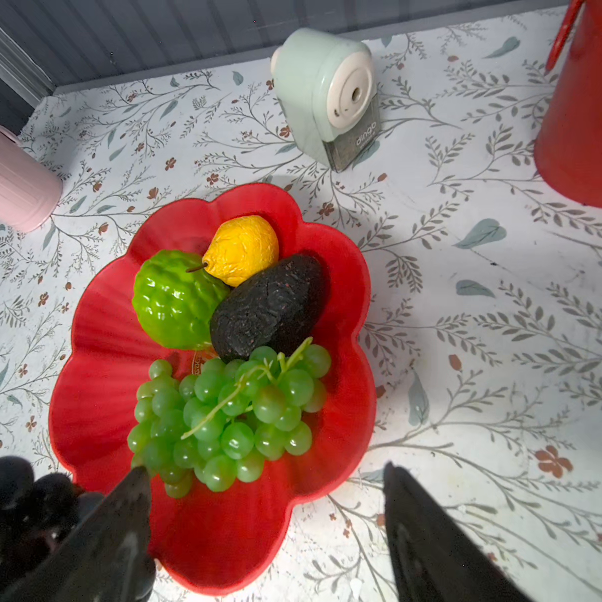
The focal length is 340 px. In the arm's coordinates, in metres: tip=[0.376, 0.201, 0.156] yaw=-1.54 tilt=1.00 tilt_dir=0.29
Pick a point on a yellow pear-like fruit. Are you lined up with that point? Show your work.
Yellow pear-like fruit: pixel (245, 247)
Spot straight below the gripper: (332, 483)
Gap right in the picture ≈ -0.045 m
Gap up in the picture ≈ 0.137 m
Picture right, in the arm's axes = (cos(yaw), sin(yaw)) = (cos(-1.54), sin(-1.54)) = (0.031, -1.000)
Picture up, in the arm's axes = (-sin(yaw), cos(yaw)) = (1.000, 0.031)
Move = gap right × picture right + gap up × picture up = -0.045 × (0.031, -1.000) + 0.137 × (1.000, 0.031) = (0.136, 0.049) m
Target = tip + move = (0.376, 0.201) + (0.136, 0.049) = (0.512, 0.250) m
Length of the move = √(0.136² + 0.049²) = 0.145 m
Lined up (within 0.02 m)? 0.145 ≥ 0.02, so no
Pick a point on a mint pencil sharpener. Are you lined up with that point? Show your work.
Mint pencil sharpener: pixel (328, 94)
Spot straight below the gripper: (332, 483)
Gap right in the picture ≈ 0.027 m
Gap up in the picture ≈ 0.222 m
Picture right, in the arm's axes = (cos(yaw), sin(yaw)) = (cos(-1.54), sin(-1.54)) = (0.031, -1.000)
Picture up, in the arm's axes = (-sin(yaw), cos(yaw)) = (1.000, 0.031)
Move = gap right × picture right + gap up × picture up = 0.027 × (0.031, -1.000) + 0.222 × (1.000, 0.031) = (0.223, -0.020) m
Target = tip + move = (0.376, 0.201) + (0.223, -0.020) = (0.599, 0.181) m
Length of the move = √(0.223² + (-0.020)²) = 0.224 m
Lined up (within 0.02 m)? 0.224 ≥ 0.02, so no
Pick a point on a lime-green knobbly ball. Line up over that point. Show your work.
Lime-green knobbly ball: pixel (175, 300)
Spot straight below the gripper: (332, 483)
Gap right in the picture ≈ -0.096 m
Gap up in the picture ≈ 0.106 m
Picture right, in the arm's axes = (cos(yaw), sin(yaw)) = (cos(-1.54), sin(-1.54)) = (0.031, -1.000)
Picture up, in the arm's axes = (-sin(yaw), cos(yaw)) = (1.000, 0.031)
Move = gap right × picture right + gap up × picture up = -0.096 × (0.031, -1.000) + 0.106 × (1.000, 0.031) = (0.103, 0.099) m
Target = tip + move = (0.376, 0.201) + (0.103, 0.099) = (0.479, 0.300) m
Length of the move = √(0.103² + 0.099²) = 0.143 m
Lined up already (within 0.02 m)? 0.143 ≥ 0.02, so no
